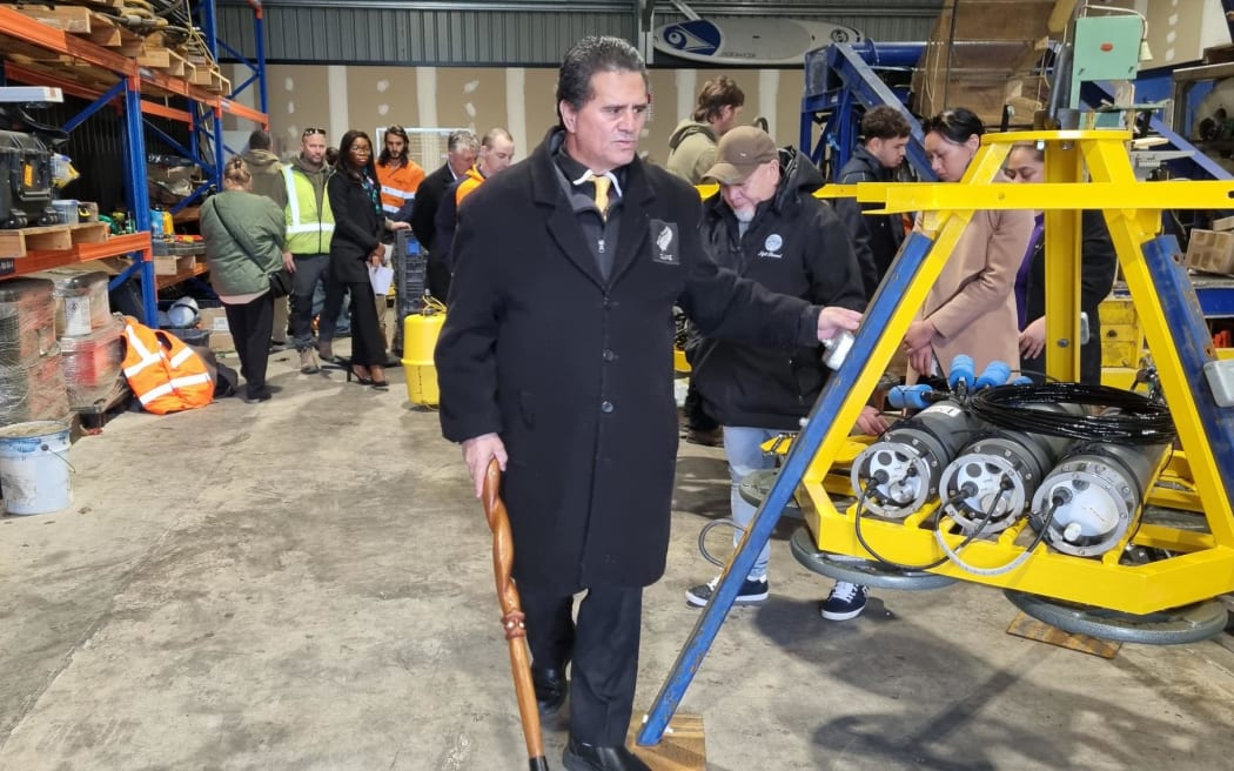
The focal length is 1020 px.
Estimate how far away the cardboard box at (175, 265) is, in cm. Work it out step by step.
Edges: (153, 264), (197, 263)
Physical span ≈ 31.8 cm
Span in pixels = √((197 − 153)² + (264 − 263)²) = 44 px
Distance = focal length × physical span ÷ span in pixels = 1020 × 31.8 ÷ 44 = 737.2 cm
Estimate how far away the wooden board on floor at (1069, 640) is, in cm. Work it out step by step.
Edges: (1010, 622), (1117, 654)
Physical span ≈ 36.0 cm
Span in pixels = √((1117 − 1010)² + (654 − 622)²) = 112 px
Distance = focal length × physical span ÷ span in pixels = 1020 × 36.0 ÷ 112 = 327.9 cm
